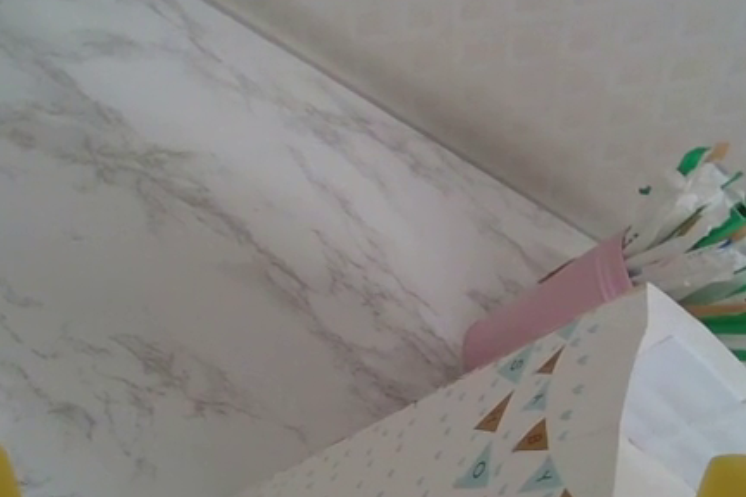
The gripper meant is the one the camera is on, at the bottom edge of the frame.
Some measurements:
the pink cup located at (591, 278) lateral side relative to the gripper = right
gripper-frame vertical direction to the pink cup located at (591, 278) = down
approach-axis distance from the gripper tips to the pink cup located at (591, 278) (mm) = 331
